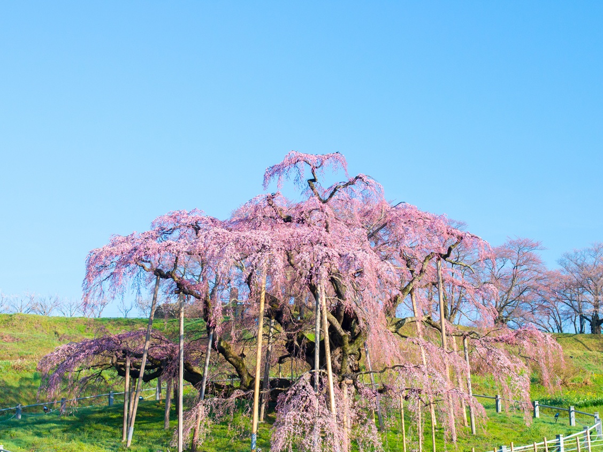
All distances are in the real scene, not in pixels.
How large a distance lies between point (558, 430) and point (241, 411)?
33.8 ft

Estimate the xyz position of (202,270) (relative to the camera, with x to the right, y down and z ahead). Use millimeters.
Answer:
(-2686, 1206, 15671)

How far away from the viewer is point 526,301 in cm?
4273

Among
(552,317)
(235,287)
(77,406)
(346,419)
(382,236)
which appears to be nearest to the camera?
(346,419)

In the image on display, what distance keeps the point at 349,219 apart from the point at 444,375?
19.3 ft

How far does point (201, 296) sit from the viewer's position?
15999 mm

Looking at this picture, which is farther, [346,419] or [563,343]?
[563,343]

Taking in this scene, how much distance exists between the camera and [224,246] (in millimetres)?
15035

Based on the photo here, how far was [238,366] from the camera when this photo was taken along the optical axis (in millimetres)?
17801

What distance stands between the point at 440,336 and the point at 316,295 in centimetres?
820

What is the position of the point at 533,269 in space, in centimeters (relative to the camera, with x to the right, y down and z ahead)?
(1750, 328, 4379)

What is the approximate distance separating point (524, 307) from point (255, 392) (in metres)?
37.3

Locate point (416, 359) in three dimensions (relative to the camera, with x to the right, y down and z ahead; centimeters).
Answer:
(401, 468, 2026)

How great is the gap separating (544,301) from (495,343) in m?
32.6

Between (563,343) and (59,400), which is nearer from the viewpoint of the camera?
(59,400)

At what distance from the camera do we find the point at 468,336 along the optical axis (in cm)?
1930

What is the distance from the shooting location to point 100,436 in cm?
1721

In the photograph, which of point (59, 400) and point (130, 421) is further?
point (59, 400)

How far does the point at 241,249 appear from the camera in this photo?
50.7 ft

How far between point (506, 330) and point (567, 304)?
118ft

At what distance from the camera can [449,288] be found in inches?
850

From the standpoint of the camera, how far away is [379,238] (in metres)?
19.7

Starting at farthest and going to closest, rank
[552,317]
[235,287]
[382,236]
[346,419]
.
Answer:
[552,317] → [382,236] → [235,287] → [346,419]
